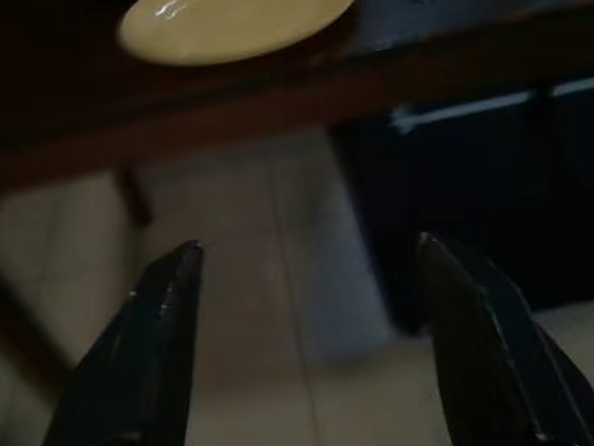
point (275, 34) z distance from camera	46 centimeters
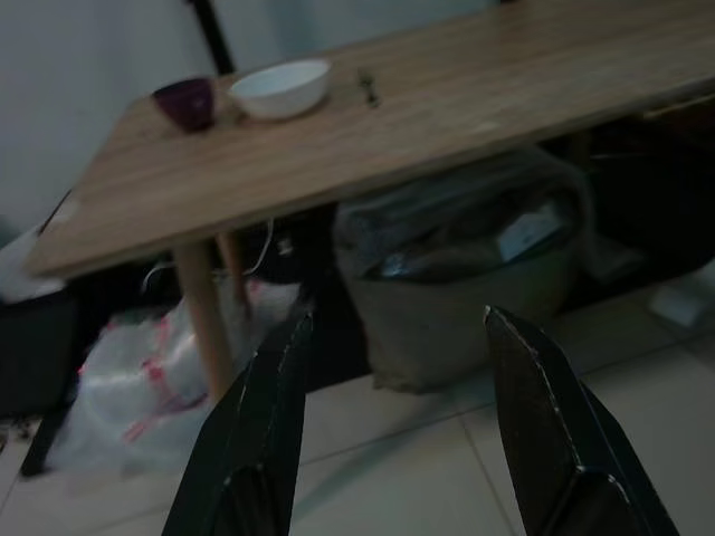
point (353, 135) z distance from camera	58 centimeters
